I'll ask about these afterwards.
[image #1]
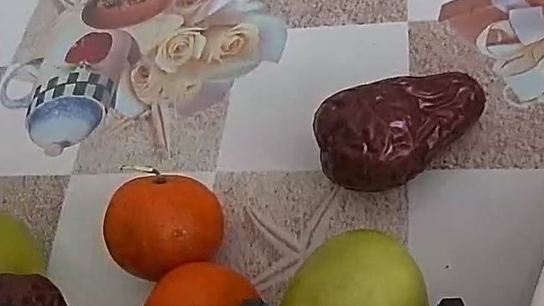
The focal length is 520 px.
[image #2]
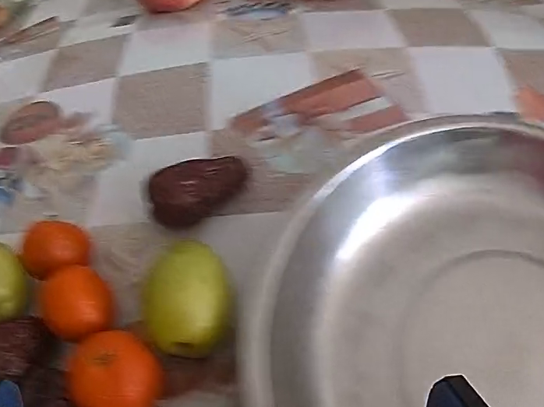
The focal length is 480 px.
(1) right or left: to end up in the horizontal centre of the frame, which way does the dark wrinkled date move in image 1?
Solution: left
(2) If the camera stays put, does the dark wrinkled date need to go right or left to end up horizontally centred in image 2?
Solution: right
